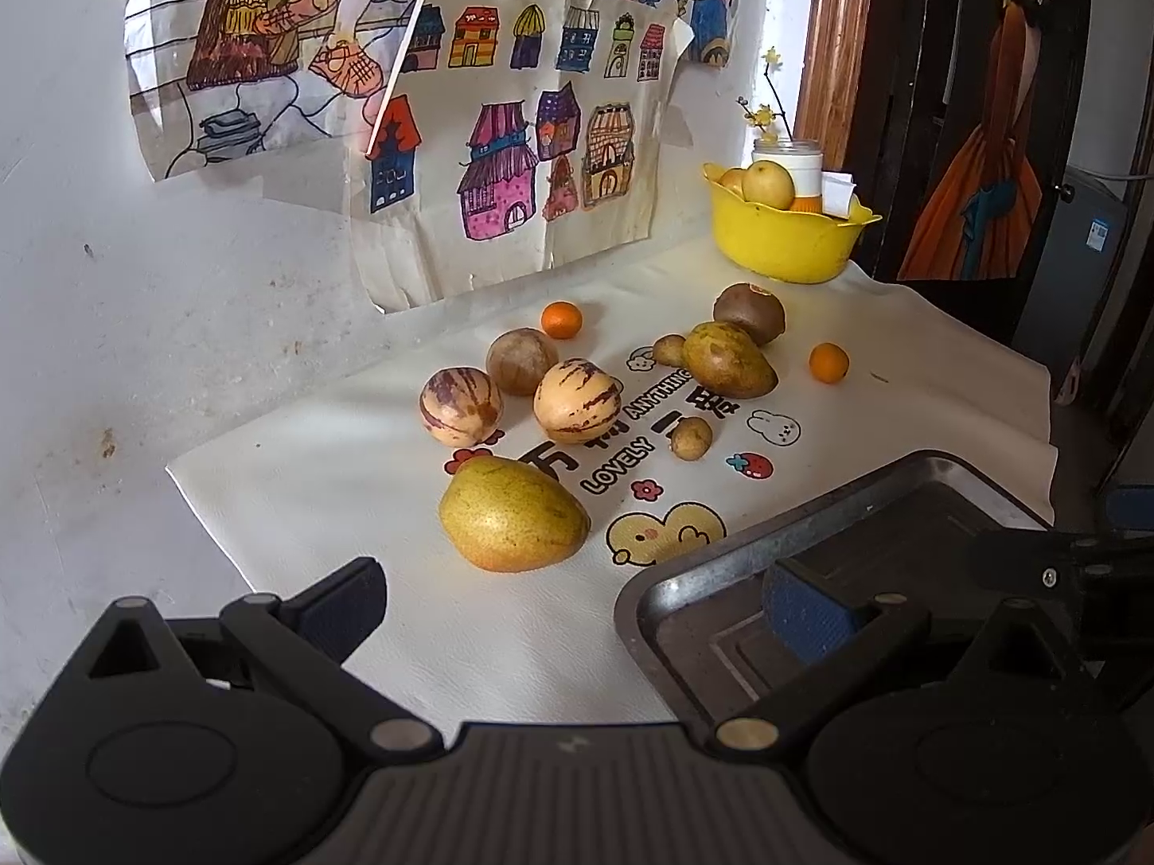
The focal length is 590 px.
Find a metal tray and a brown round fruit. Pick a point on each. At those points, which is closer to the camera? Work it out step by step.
Metal tray: pixel (889, 531), depth: about 32.9 cm
Brown round fruit: pixel (743, 305), depth: about 49.0 cm
Comparison: 32.9 < 49.0
Answer: metal tray
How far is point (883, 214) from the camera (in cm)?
85.5
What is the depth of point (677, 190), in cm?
65.7
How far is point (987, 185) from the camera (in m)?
0.929
